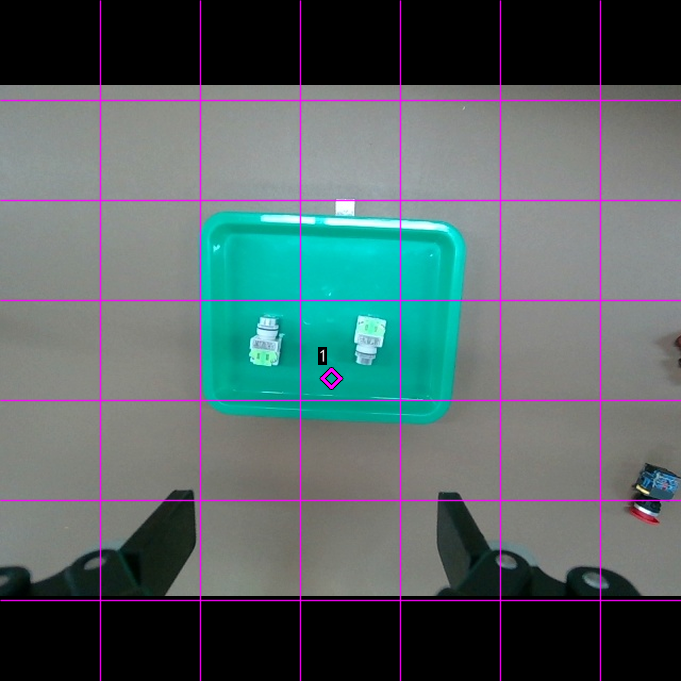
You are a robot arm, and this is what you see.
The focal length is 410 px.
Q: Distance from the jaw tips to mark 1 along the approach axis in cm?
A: 41.4
